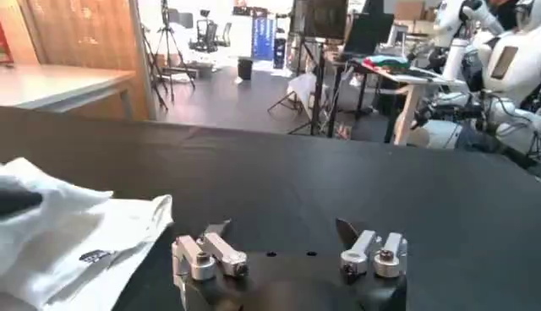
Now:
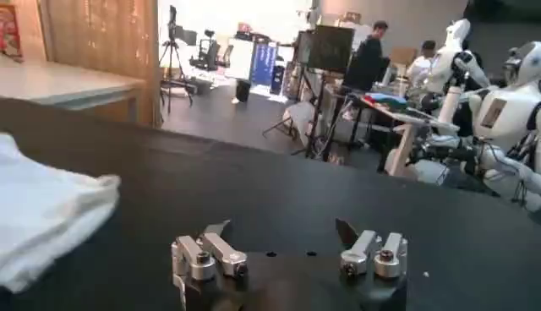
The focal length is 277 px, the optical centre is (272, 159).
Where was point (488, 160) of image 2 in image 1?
[497, 114]
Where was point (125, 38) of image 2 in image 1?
[110, 30]
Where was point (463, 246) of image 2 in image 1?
[443, 210]
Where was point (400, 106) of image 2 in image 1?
[401, 66]
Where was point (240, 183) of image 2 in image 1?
[216, 167]
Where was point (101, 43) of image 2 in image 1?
[91, 39]
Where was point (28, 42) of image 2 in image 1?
[16, 46]
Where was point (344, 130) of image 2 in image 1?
[352, 97]
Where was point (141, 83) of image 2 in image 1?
[130, 75]
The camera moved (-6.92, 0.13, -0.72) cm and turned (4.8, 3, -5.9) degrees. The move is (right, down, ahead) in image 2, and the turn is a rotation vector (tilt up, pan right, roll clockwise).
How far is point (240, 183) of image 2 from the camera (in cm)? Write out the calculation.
In image 1: (216, 167)
Lens distortion: small
Without the rotation = (216, 167) rotated by (-4.8, -3, 5.9) degrees = (199, 184)
Shift in x = 199 - 240 = -41 px
Pixels from centre = 199 - 272 = -73 px
Depth = (focal length * move right - pixels from centre * move ahead) / shift = (277 * (-6.92) - (-73) * (-0.72)) / (-41) = (-1916.84 - 52.56) / (-41) = -1969.4 / (-41) = 48.0 cm
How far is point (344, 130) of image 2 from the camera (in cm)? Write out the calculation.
In image 1: (352, 97)
Lens distortion: small
Without the rotation = (352, 97) rotated by (-4.8, -3, 5.9) degrees = (340, 129)
Shift in x = 340 - 344 = -4 px, too small to triangulate
Estimated depth: about 395.6 cm
